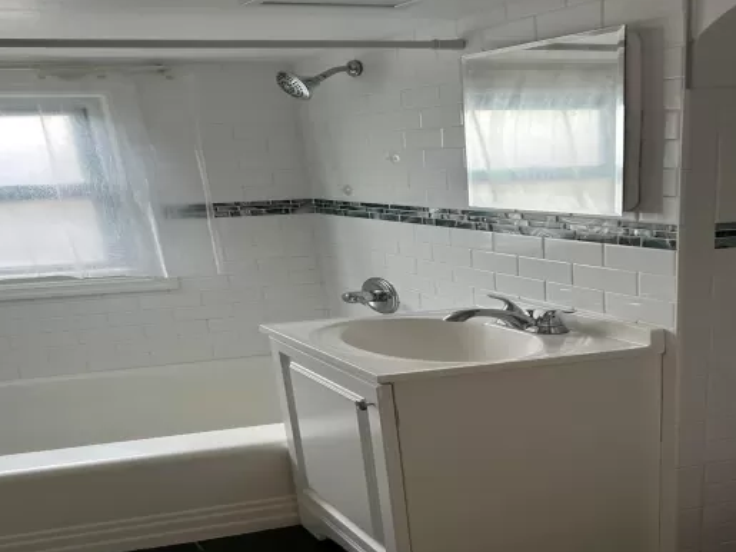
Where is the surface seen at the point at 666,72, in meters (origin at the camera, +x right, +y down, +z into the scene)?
(0.68, -0.47, 1.79)

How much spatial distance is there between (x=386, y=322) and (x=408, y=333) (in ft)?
0.24

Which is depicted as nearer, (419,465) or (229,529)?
(419,465)

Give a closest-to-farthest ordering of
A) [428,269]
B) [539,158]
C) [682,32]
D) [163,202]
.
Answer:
[682,32] → [539,158] → [428,269] → [163,202]

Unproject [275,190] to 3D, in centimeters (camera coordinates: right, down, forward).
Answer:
(-43, -39, 351)

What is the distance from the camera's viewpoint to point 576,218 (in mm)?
2083

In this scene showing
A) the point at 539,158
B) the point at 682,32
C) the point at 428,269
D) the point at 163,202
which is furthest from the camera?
the point at 163,202

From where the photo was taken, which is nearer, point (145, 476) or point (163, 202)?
point (145, 476)

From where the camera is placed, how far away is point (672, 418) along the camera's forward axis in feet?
6.44

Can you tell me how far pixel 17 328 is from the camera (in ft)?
10.7

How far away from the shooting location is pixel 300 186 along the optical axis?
3.55 metres

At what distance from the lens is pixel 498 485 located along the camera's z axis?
189 cm

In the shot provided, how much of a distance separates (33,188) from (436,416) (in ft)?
7.00

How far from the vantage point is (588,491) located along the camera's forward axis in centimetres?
197

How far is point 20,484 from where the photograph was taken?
2.19 meters

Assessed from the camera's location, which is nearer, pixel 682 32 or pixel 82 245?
pixel 682 32

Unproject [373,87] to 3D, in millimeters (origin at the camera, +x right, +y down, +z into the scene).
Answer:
(20, -705, 2865)

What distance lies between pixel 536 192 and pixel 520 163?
102 mm

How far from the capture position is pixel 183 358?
3487 millimetres

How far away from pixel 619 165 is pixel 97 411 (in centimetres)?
248

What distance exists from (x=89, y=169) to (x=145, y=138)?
0.88ft

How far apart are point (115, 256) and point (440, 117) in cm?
158

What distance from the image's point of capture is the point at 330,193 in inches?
133
